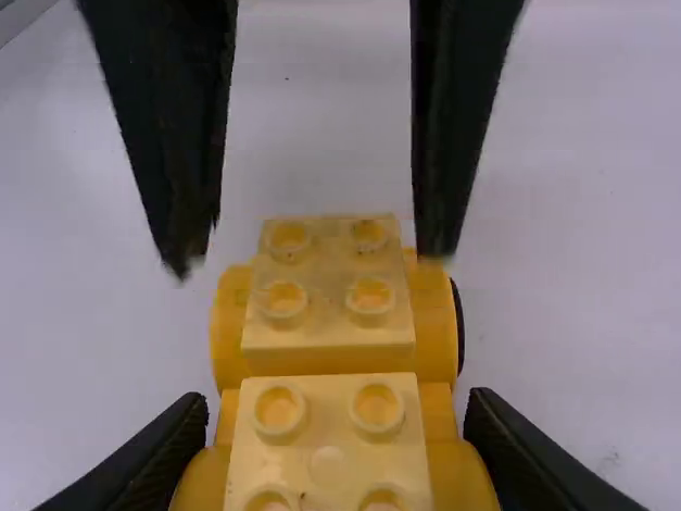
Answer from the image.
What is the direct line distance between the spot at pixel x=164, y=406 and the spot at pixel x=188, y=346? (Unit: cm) about 1.9 cm
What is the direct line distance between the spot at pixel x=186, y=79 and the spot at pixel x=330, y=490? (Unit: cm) about 7.0 cm
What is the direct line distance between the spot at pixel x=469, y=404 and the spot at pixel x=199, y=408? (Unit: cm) about 5.6 cm
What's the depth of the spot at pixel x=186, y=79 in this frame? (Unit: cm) about 7.0 cm
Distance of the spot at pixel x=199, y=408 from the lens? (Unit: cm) about 8.4 cm
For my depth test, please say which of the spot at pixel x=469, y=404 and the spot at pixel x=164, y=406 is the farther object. the spot at pixel x=164, y=406
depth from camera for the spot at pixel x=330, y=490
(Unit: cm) about 6.5 cm
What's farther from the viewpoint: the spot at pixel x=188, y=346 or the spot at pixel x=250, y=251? the spot at pixel x=250, y=251
